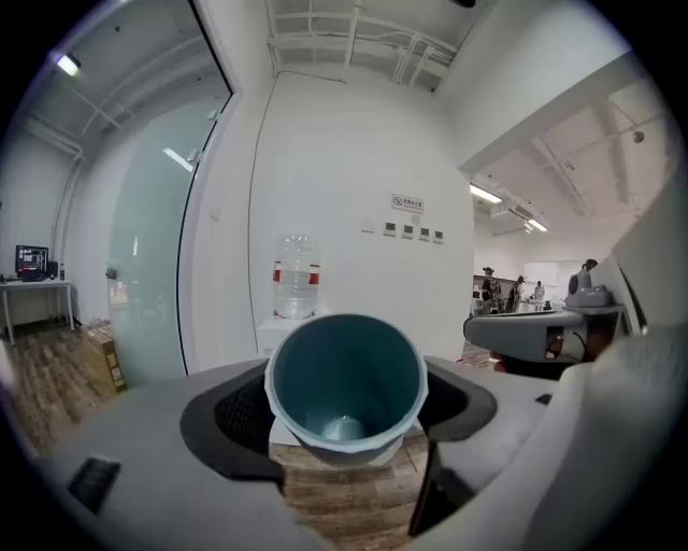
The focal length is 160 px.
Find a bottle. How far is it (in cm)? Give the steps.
Pixel: (297, 265)
Edge pixels: (292, 317), (300, 235)
Span in the image = sqrt((300 - 292)**2 + (317 - 235)**2) = 82 px
Physical span ~ 42.5 cm
Distance from the camera = focal length * physical span / span in the image = 160 * 42.5 / 82 = 82.9 cm
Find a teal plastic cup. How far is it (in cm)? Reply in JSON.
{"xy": [347, 371], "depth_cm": 9.8}
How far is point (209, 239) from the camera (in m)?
0.822
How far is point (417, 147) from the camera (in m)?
1.110
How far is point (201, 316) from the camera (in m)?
0.788
